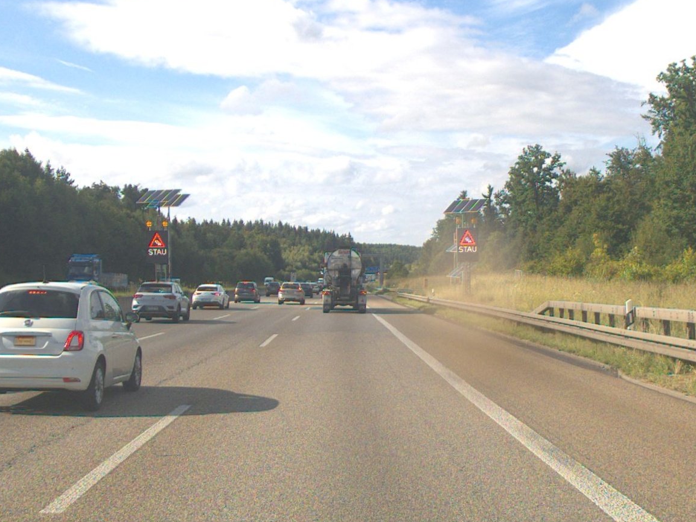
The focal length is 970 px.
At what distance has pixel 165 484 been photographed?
302 inches

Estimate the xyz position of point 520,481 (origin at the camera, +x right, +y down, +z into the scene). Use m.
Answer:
(1.39, 1.70, 7.82)

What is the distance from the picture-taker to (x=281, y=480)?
7955 millimetres

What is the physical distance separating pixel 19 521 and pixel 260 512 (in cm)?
161

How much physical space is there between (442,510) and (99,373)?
603 cm

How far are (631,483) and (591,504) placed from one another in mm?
963

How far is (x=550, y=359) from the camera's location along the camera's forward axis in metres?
21.5

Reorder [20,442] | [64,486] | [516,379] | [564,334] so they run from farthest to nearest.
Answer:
[564,334] → [516,379] → [20,442] → [64,486]

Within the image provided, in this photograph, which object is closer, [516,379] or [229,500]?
[229,500]

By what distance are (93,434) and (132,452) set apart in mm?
1413

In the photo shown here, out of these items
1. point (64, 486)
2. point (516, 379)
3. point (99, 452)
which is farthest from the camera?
point (516, 379)

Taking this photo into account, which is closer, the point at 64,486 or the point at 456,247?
the point at 64,486

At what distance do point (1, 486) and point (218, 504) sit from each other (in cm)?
188

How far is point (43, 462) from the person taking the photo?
8.69 m

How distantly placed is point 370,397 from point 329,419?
2.51m

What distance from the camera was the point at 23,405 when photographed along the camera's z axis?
439 inches

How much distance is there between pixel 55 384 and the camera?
1049 centimetres

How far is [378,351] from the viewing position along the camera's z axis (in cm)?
2417

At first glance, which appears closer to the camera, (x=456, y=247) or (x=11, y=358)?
(x=11, y=358)

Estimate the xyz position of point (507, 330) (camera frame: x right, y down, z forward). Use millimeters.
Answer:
(5252, 2187, 32065)

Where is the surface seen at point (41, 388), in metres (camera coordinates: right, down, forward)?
(-3.28, 1.30, 10.44)

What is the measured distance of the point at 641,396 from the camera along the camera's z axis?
46.9 ft

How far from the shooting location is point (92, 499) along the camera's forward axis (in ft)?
23.4
